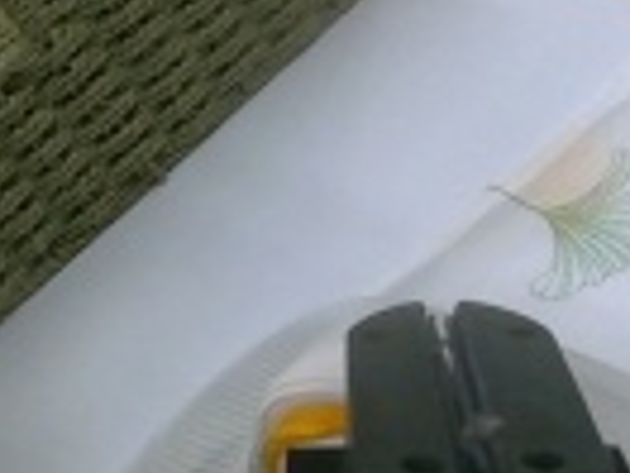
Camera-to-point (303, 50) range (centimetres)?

~42.3 centimetres

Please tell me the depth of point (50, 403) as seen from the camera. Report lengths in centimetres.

~33.5 centimetres

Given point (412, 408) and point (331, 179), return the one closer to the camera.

Point (412, 408)

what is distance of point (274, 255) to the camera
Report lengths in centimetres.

~34.9 centimetres

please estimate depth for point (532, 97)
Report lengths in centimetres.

~36.3 centimetres

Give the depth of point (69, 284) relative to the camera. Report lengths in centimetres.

~37.2 centimetres

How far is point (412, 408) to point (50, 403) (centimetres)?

~26.5 centimetres

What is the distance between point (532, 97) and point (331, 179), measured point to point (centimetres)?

~7.5 centimetres

